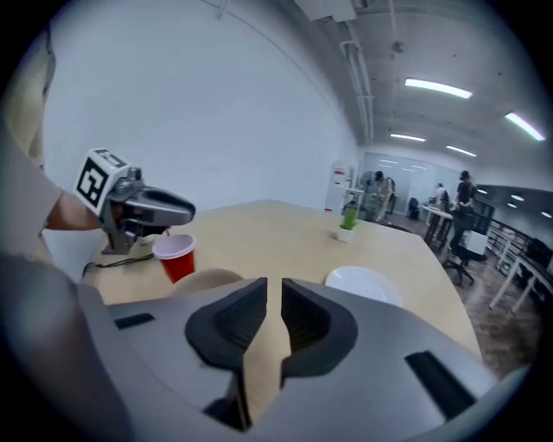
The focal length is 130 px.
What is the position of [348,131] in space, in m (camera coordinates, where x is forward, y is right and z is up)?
(2.954, 1.988, 2.318)

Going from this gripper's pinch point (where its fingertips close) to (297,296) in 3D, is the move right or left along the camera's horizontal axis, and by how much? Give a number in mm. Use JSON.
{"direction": "right", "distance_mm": 22}

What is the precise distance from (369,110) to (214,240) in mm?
3992

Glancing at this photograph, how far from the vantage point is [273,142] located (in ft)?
3.229

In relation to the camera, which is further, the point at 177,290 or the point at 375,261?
the point at 375,261

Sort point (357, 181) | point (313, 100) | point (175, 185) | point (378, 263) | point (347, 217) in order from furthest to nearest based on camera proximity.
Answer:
point (357, 181) > point (313, 100) > point (175, 185) > point (347, 217) > point (378, 263)

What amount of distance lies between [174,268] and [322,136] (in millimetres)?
2140

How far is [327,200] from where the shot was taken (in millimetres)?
2430

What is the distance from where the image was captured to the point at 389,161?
372.1 cm

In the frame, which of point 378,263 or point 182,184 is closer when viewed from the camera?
point 378,263

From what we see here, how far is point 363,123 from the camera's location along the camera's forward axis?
290.6 cm

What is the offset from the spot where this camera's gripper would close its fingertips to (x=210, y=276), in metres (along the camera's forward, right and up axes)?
(0.078, -0.098, -0.044)

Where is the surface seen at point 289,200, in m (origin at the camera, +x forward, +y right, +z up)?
(1.377, 0.145, 0.162)

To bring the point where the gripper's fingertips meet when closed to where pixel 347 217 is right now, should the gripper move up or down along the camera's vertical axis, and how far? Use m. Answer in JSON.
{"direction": "up", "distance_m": 0.049}

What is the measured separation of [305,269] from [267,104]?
3.694 ft

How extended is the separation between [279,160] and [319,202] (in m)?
1.257

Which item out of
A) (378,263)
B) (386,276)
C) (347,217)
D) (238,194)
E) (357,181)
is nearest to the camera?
(386,276)

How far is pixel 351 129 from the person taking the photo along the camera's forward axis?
3.184 meters

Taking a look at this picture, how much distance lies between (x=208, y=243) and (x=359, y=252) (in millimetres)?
448

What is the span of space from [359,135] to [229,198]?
18.794 feet

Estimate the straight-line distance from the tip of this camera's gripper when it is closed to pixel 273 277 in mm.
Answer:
160

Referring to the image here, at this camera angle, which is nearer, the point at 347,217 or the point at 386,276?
the point at 386,276

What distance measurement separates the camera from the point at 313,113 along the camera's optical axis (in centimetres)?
135.6

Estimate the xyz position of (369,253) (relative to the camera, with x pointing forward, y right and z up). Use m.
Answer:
(0.339, 0.282, -0.114)

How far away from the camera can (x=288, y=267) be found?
28.2cm

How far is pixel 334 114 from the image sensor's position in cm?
192.9

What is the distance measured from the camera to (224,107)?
603mm
